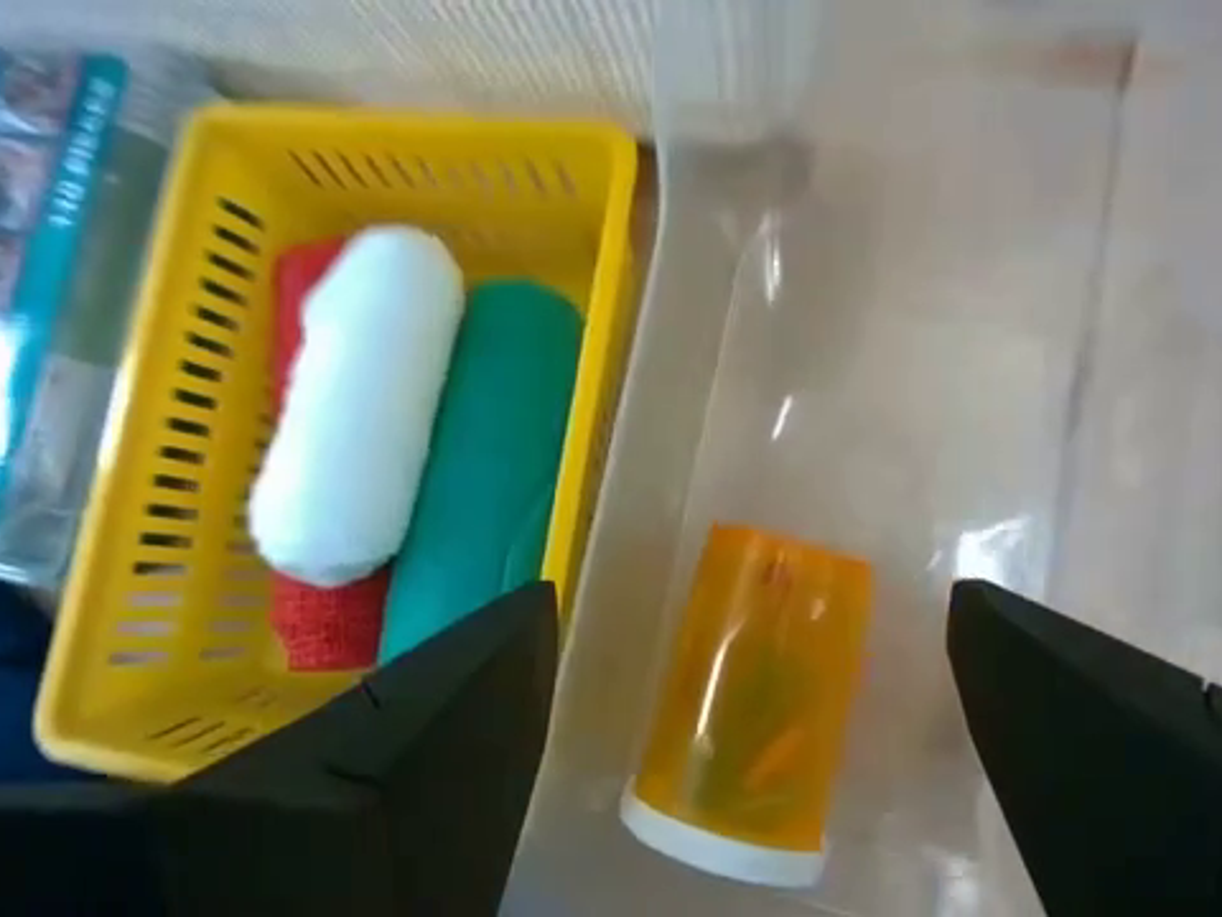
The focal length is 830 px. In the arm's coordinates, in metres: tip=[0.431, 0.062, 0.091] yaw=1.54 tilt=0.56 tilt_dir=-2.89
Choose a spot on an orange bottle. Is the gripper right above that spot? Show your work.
Orange bottle: pixel (759, 689)
Spot straight below the gripper: (789, 612)
Error right in the image ≈ -0.006 m
Error up in the image ≈ -0.015 m
Image right, in the arm's axes = (cos(yaw), sin(yaw)) = (cos(1.54), sin(1.54)) = (0.031, 1.000)
Image up, in the arm's axes = (-sin(yaw), cos(yaw)) = (-1.000, 0.031)
Move = error right × image right + error up × image up = -0.006 × (0.031, 1.000) + (-0.015) × (-1.000, 0.031) = (0.015, -0.006) m
Goal = tip + move = (0.431, 0.062) + (0.015, -0.006) = (0.446, 0.056) m
Length of the move = √(0.015² + (-0.006)²) = 0.016 m
Lined up (within 0.02 m)? 0.016 < 0.02, so yes
